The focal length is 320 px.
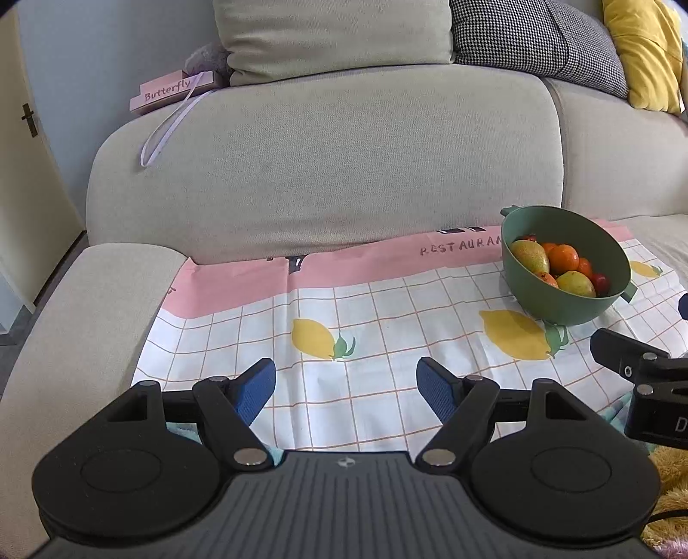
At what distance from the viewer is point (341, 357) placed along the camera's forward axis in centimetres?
36.4

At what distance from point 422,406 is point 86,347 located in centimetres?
45.2

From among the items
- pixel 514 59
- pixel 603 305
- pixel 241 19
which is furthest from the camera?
pixel 514 59

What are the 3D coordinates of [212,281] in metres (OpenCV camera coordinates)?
(-0.224, -0.010, 0.502)

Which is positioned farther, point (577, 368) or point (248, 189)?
point (248, 189)

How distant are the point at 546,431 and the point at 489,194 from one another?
0.543 meters

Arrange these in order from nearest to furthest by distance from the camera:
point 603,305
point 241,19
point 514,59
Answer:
point 603,305 → point 241,19 → point 514,59

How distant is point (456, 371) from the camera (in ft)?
1.088

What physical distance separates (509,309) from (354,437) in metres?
0.254

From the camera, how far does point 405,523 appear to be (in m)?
0.043

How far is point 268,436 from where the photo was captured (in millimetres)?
299

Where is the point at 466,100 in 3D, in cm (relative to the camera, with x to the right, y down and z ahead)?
(20.7, -32.4, 46.3)

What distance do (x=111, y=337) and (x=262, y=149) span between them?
14.61 inches

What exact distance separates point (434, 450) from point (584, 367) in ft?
1.202

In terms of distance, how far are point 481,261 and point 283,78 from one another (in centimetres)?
44.7

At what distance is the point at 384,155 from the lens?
486 mm

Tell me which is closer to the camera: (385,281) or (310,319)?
(310,319)

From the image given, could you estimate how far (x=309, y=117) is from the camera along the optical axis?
46.2 centimetres

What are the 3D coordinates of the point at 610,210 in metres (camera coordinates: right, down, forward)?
(0.616, -0.179, 0.547)

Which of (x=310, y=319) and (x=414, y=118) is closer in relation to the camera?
(x=310, y=319)

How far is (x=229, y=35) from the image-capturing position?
0.412 meters

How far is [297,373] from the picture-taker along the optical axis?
1.119 ft

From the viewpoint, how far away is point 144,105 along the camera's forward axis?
0.470 m
